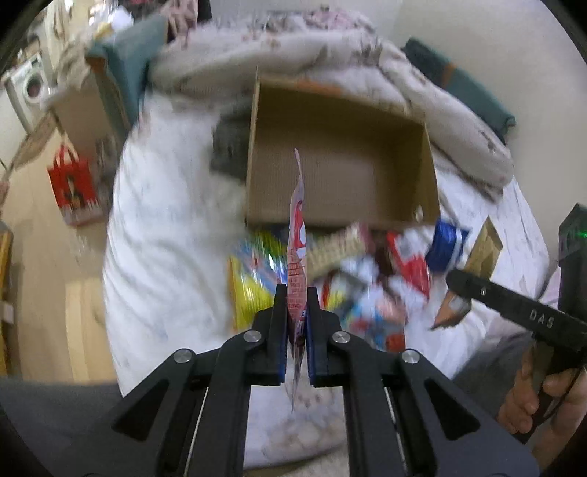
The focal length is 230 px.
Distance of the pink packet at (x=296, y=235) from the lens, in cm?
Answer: I'd say 11.1cm.
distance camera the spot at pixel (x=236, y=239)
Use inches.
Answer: Maybe 11.9in.
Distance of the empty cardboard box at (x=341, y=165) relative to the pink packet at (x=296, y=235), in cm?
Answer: 29.7cm or so.
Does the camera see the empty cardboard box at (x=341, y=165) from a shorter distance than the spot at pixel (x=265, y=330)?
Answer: nope
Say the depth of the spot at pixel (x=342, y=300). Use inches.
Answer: The depth is 9.0in.
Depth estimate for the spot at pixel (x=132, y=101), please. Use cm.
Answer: Somewhere near 35.3cm.
